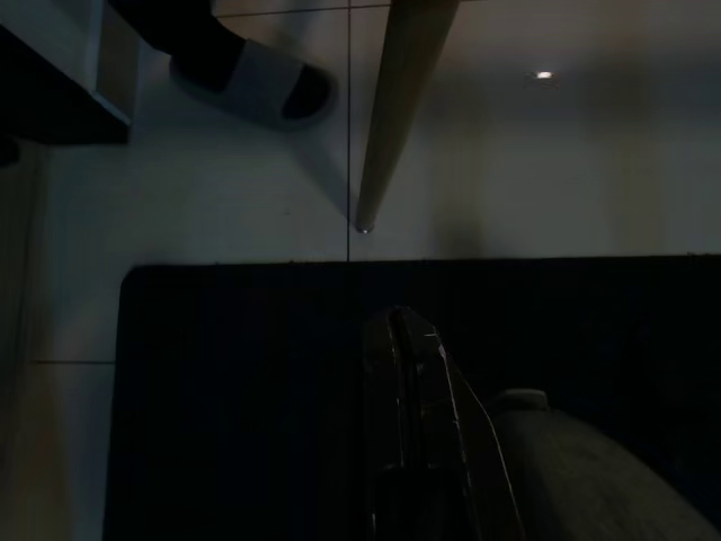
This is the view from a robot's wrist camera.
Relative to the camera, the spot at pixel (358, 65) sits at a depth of 655 mm.
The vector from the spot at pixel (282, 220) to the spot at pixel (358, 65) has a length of 254 mm.
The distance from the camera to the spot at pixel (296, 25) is 671 mm.
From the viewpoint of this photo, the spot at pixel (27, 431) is 629 mm away.
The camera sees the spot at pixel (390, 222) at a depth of 618 mm.
